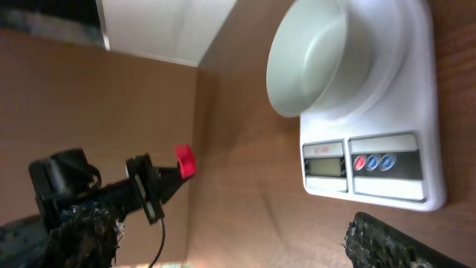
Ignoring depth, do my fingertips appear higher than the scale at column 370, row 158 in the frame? No.
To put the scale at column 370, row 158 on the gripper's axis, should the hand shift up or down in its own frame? The gripper should go down.
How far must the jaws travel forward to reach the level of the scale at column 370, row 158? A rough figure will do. 5 in in the pointing direction.
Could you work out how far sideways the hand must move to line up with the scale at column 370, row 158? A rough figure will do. Close to 5 in to the right.
